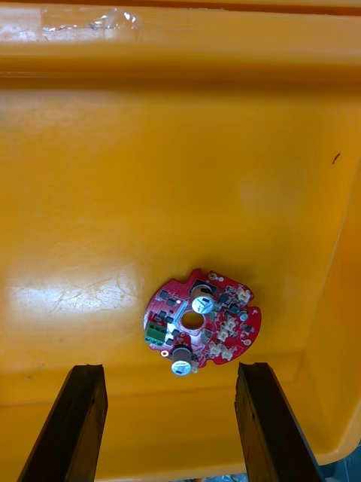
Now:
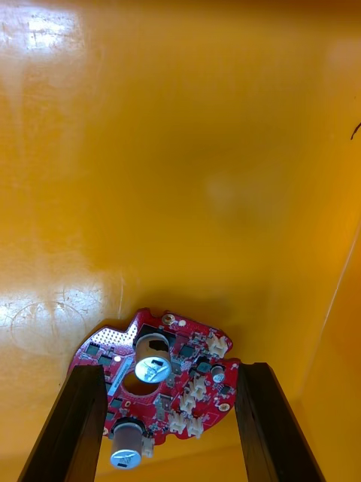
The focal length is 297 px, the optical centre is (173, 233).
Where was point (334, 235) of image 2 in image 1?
[325, 225]
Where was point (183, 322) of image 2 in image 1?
[222, 279]
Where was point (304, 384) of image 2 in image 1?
[308, 337]
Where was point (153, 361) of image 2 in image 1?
[203, 299]
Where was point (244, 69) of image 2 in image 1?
[262, 126]
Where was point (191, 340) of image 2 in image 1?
[226, 291]
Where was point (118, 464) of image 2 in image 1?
[176, 371]
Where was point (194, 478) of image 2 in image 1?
[224, 401]
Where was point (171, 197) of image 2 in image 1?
[217, 199]
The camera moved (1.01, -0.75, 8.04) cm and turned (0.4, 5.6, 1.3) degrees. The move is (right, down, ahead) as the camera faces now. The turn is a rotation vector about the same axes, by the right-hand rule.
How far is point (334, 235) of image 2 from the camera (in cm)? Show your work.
In image 1: (325, 225)
Lens distortion: small
Corrected for the turn = (325, 225) rotated by (-0.4, -5.6, -1.3) degrees = (290, 224)
Shift in x = 290 − 334 = -44 px
Pixels from centre = 290 − 173 = 117 px
Depth = (focal length × move right − pixels from centre × move ahead) / shift = (297 × 1.01 − 117 × 8.04) / (-44) = (299.97 − 940.68) / (-44) = -640.71 / (-44) = 14.6 cm
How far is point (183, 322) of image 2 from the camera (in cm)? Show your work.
In image 1: (222, 279)
Lens distortion: small
Corrected for the turn = (222, 279) rotated by (-0.4, -5.6, -1.3) degrees = (194, 280)
Shift in y = 280 − 322 = -42 px
Pixels from centre = 280 − 233 = 47 px
Depth = (focal length × move down − pixels from centre × move ahead) / shift = (297 × (-0.75) − 47 × 8.04) / (-42) = (-222.75 − 377.88) / (-42) = -600.63 / (-42) = 14.3 cm
